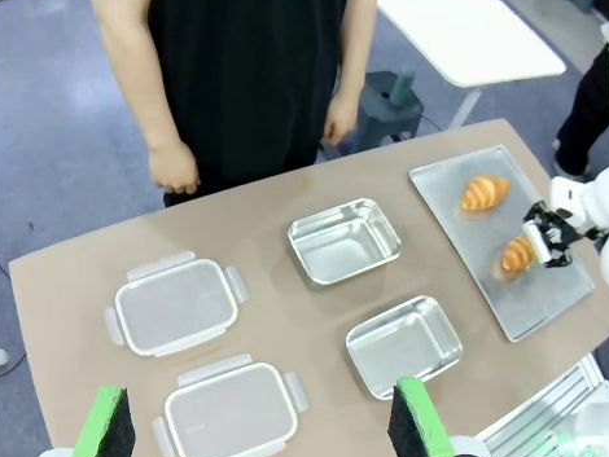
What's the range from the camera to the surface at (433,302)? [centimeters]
The surface at (433,302) sits about 77.4 centimeters away.
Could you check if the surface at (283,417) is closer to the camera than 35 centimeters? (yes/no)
No
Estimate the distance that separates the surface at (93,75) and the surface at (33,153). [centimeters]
roughly 55.6 centimeters
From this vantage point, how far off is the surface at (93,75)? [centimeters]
Maybe 217.5 centimeters.
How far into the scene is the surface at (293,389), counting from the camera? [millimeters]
It's about 714 millimeters away.
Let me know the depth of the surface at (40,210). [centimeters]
Maybe 175.2 centimeters.
